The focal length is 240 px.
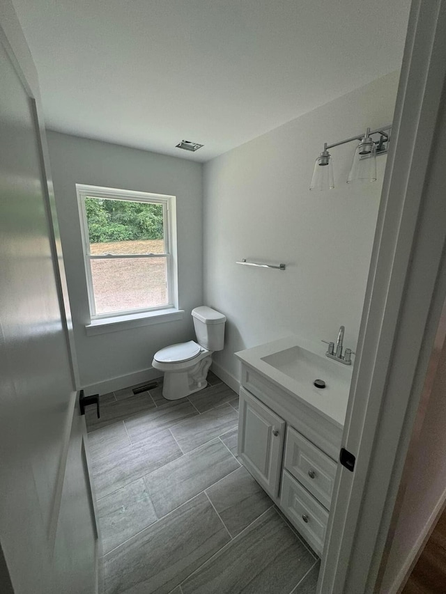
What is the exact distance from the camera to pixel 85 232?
2.10 m

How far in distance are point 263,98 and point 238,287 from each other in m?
1.36

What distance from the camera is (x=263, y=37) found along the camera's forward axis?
3.08 ft

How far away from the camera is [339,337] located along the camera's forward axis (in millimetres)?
1360

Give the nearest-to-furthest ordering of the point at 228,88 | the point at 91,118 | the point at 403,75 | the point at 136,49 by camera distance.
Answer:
the point at 403,75 < the point at 136,49 < the point at 228,88 < the point at 91,118

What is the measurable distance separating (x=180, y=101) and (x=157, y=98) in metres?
0.13

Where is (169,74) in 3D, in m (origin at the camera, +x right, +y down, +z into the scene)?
(-0.26, -1.07, 1.14)

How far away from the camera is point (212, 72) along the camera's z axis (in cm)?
112

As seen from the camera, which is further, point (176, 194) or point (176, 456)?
point (176, 194)

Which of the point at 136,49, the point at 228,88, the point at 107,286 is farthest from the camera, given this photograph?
the point at 107,286

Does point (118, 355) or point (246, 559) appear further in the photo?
point (118, 355)

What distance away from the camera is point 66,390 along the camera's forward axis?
72cm

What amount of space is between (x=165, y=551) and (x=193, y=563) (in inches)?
6.0

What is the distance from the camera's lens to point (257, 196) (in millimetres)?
1886

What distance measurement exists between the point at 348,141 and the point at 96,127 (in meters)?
1.68

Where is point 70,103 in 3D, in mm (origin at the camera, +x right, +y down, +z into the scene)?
(-902, -1148, 1400)

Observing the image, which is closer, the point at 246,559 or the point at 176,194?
the point at 246,559

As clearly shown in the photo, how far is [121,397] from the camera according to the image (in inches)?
91.6

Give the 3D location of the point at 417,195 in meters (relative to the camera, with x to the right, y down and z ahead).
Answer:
(0.38, -0.20, 0.47)

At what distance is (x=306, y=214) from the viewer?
61.0 inches

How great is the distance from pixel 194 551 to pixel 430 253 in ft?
5.40

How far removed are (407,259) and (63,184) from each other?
2298 millimetres

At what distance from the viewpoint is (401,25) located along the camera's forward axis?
858 millimetres
